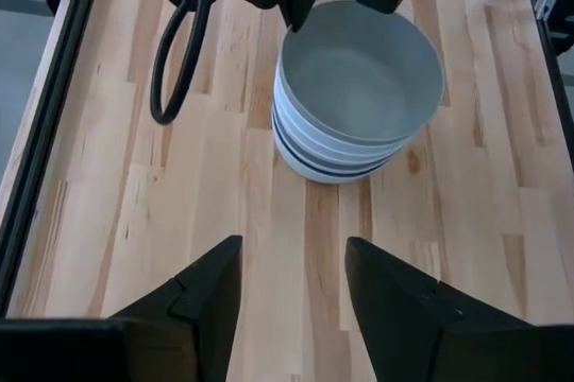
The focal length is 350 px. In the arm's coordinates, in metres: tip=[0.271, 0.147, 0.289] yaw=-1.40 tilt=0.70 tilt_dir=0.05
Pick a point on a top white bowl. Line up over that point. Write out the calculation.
Top white bowl: at (359, 70)
Where the gripper would land: (252, 300)
Offset right in the image ≈ 0.107 m
Offset up in the image ≈ 0.233 m
Image right, in the arm's axes = (cos(yaw), sin(yaw)) = (cos(-1.40), sin(-1.40)) = (0.170, -0.985)
Image up, in the arm's axes = (-sin(yaw), cos(yaw)) = (0.985, 0.170)
Move = offset right × image right + offset up × image up = 0.107 × (0.170, -0.985) + 0.233 × (0.985, 0.170) = (0.248, -0.066) m
Goal = tip + move = (0.271, 0.147) + (0.248, -0.066) = (0.519, 0.081) m
Length of the move = √(0.248² + (-0.066)²) = 0.257 m
Lined up before the move (within 0.02 m)? 0.257 ≥ 0.02, so no
